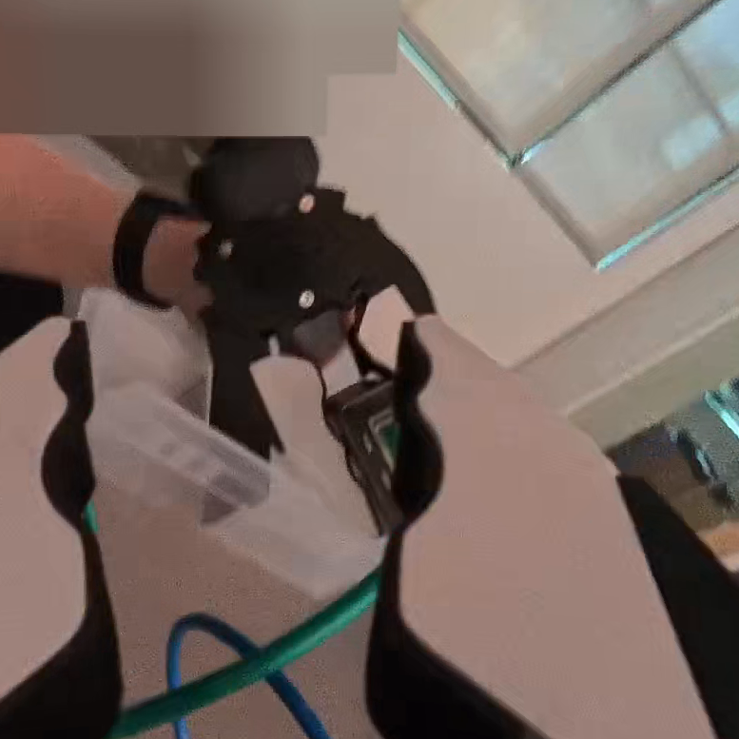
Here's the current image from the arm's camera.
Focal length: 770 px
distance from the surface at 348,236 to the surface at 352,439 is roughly 8.9 cm
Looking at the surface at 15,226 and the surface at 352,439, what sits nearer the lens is the surface at 352,439.
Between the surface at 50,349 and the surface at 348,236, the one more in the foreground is the surface at 50,349.
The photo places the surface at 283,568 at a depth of 61.2 cm.
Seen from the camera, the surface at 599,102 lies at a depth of 328.1 cm.
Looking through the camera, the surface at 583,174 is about 348.4 cm away.
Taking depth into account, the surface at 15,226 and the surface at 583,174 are 334.6 cm apart.
